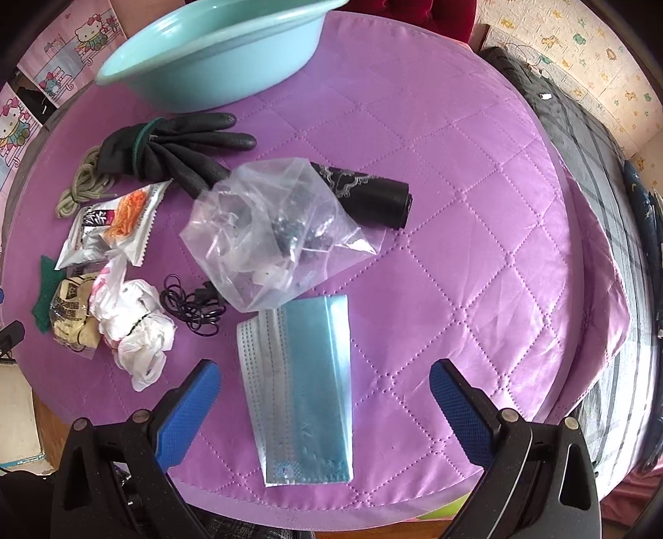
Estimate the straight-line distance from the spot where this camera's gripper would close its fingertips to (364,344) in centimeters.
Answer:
2.4

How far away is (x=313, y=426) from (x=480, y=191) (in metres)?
0.19

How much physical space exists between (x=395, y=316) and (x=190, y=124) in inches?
8.22

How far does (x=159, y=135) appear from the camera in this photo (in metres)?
0.15

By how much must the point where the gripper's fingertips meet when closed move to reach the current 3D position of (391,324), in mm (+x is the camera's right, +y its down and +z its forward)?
(36, -15, 14)

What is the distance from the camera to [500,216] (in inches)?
6.11

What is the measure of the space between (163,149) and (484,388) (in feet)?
0.94

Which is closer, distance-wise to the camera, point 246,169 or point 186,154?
point 246,169

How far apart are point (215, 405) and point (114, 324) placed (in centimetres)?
8.0

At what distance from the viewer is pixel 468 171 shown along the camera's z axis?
163 millimetres

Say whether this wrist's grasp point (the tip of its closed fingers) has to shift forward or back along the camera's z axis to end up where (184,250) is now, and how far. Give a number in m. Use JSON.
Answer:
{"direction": "forward", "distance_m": 0.030}

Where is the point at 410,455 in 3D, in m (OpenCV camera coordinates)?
(0.052, 0.105, 0.129)

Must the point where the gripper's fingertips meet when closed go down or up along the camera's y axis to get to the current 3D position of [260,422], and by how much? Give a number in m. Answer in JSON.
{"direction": "down", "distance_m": 0.030}

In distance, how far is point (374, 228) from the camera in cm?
15.3

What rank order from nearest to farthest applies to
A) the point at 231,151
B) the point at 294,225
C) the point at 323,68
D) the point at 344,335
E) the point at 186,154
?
the point at 294,225 → the point at 344,335 → the point at 186,154 → the point at 231,151 → the point at 323,68

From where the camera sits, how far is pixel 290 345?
0.406 feet

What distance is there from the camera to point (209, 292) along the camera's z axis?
0.14 meters

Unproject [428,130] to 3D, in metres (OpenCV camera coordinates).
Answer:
(0.085, -0.132, 0.173)

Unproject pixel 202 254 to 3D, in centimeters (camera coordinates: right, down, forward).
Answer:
(-5.5, -1.5, 10.2)

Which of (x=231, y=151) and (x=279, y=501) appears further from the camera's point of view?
(x=231, y=151)

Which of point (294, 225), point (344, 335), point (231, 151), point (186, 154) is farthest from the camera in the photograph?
point (231, 151)

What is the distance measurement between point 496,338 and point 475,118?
20.6cm

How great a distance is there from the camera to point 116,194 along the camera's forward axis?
6.69 inches

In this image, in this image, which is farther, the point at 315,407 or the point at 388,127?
the point at 388,127

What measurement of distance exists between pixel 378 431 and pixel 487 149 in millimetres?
239

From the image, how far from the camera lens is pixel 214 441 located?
0.13 m

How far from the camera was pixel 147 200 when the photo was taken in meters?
0.15
